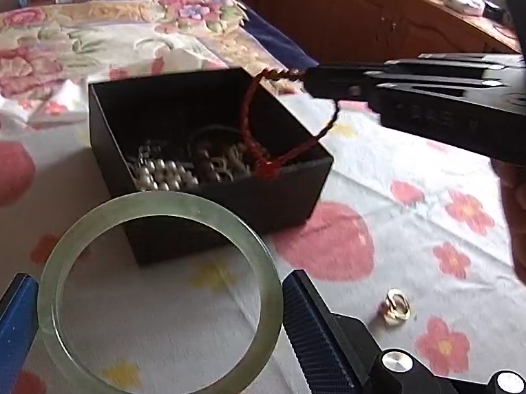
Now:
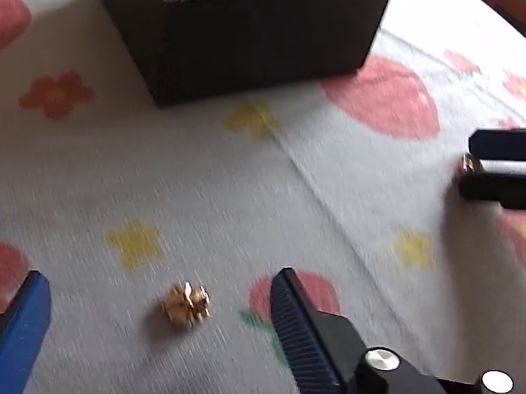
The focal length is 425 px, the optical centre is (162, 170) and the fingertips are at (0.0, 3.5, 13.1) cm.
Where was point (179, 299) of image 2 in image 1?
out of view
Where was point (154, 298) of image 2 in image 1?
out of view
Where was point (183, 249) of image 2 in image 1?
[156, 380]
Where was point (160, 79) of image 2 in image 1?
[140, 250]
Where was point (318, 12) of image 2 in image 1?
[267, 193]
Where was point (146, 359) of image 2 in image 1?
out of view
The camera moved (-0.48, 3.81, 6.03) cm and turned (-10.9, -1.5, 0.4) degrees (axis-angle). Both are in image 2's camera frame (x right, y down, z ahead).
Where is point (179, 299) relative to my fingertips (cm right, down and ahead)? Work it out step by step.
Same point in image 1: out of view, so can't triangulate
Estimated depth ≈ 13.2 cm
Right of the camera ≈ 0.6 cm
Down from the camera ≈ 4.2 cm
Offset = (right, down, depth) - fingertips = (0.6, 4.2, 13.2) - (0.0, 3.5, 13.1) = (0.6, 0.7, 0.1) cm
Between the fingers? yes
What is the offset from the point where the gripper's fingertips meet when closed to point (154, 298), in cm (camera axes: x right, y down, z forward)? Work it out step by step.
Same point in image 1: out of view, so can't triangulate
Estimated depth ≈ 13.6 cm
Right of the camera ≈ -0.2 cm
Down from the camera ≈ 4.3 cm
Offset = (right, down, depth) - fingertips = (-0.2, 4.3, 13.6) - (0.0, 3.5, 13.1) = (-0.2, 0.8, 0.5) cm
Between the fingers? yes
